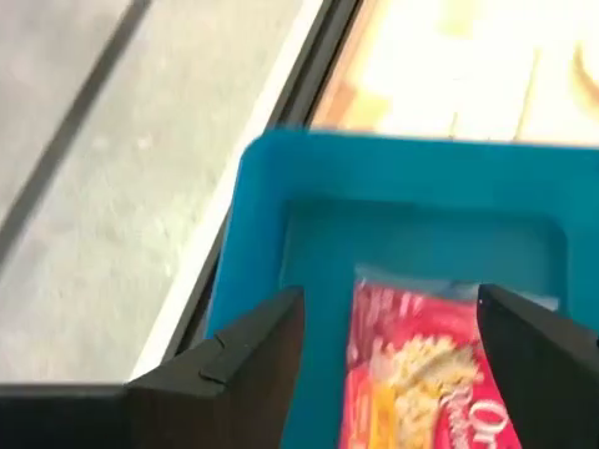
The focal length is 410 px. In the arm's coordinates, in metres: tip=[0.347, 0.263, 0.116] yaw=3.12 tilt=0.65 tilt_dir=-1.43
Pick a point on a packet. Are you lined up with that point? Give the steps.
Packet: pixel (434, 363)
Going straight down, the gripper lands at: (402, 322)
Gap right in the picture: about 0.015 m
Gap up in the picture: about -0.021 m
Picture right, in the arm's axes = (cos(yaw), sin(yaw)) = (cos(3.12), sin(3.12)) = (-1.000, 0.022)
Picture up, in the arm's axes = (-sin(yaw), cos(yaw)) = (-0.022, -1.000)
Move = gap right * picture right + gap up * picture up = 0.015 * (-1.000, 0.022) + (-0.021) * (-0.022, -1.000) = (-0.015, 0.021) m
New position = tip + move = (0.347, 0.263) + (-0.015, 0.021) = (0.332, 0.284) m
Distance to move = sqrt((-0.015)^2 + 0.021^2) = 0.026 m
Lined up (within 0.02 m)? 0.026 >= 0.02, so no
